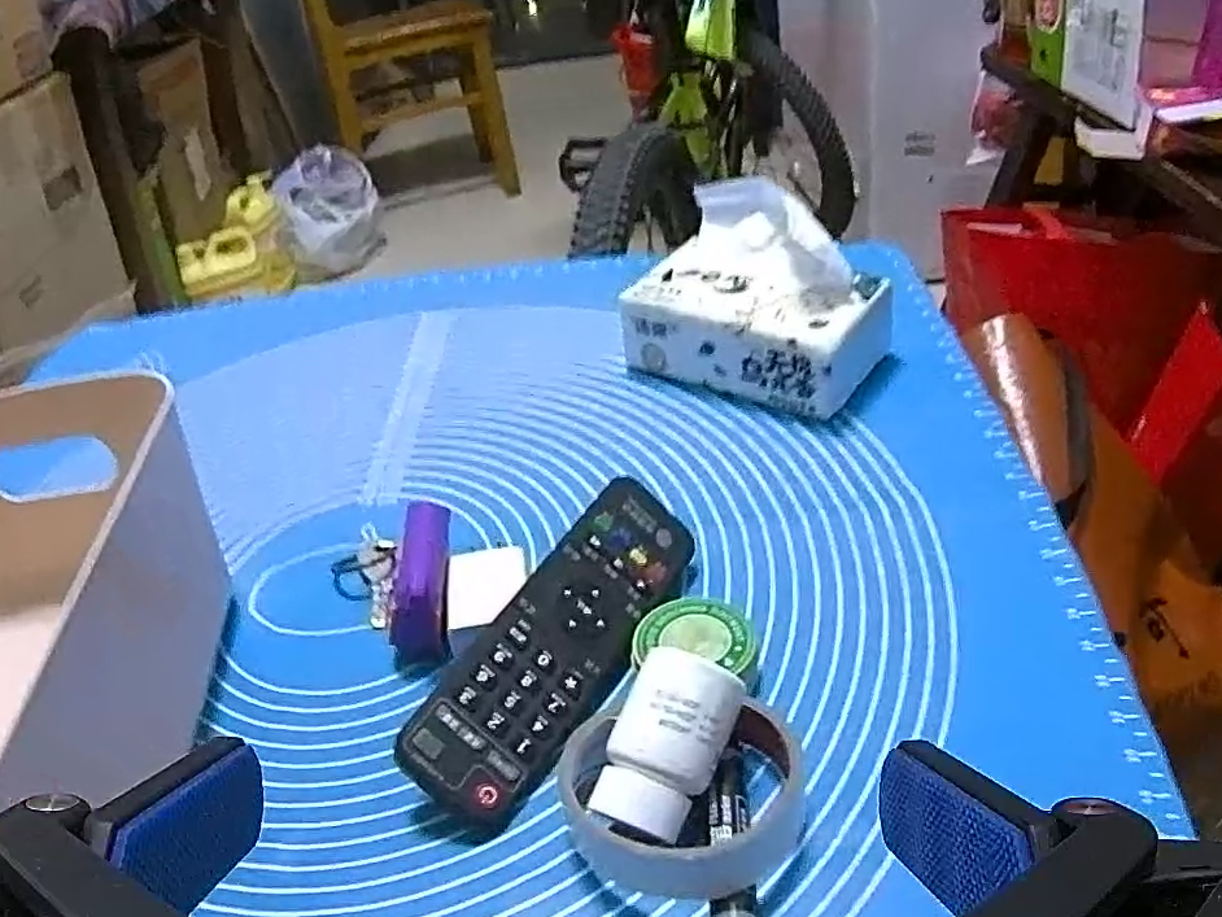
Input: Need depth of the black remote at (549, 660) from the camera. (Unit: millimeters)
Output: 369 mm
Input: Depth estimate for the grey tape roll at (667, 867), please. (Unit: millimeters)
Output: 287 mm
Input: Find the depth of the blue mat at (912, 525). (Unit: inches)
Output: 17.3 in
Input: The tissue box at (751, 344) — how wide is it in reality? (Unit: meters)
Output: 0.142 m
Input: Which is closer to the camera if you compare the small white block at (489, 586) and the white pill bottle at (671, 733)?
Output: The white pill bottle
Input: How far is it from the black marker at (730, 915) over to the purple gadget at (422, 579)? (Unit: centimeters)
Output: 18.7 cm
